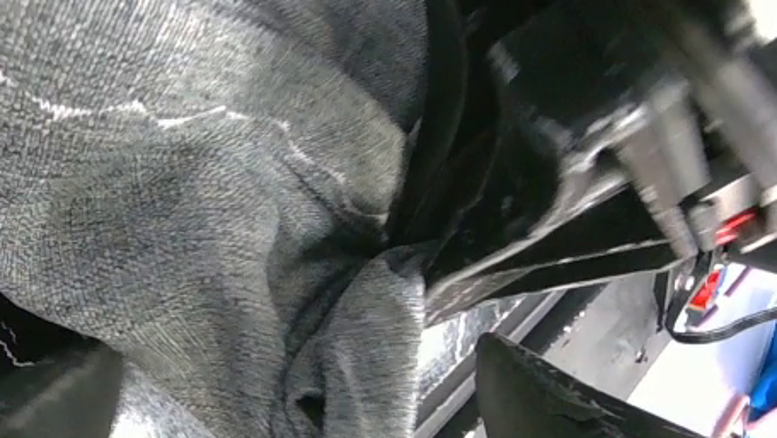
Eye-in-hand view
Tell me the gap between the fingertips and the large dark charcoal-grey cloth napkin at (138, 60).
~70 mm

